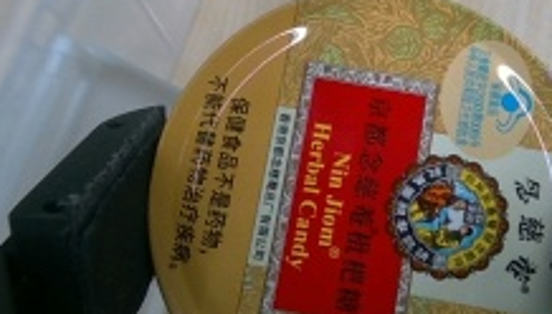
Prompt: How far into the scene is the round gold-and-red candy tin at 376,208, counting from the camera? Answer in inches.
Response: 3.1 inches or so.

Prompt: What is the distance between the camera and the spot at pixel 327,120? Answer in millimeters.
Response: Close to 80 millimeters.

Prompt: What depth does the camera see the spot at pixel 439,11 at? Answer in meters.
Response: It's about 0.079 meters away.

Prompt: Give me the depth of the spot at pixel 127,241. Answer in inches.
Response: 3.2 inches or so.

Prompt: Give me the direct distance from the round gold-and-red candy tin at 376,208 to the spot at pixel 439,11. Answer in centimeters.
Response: It comes to 3.1 centimeters.

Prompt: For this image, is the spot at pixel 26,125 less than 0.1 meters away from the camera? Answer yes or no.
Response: no

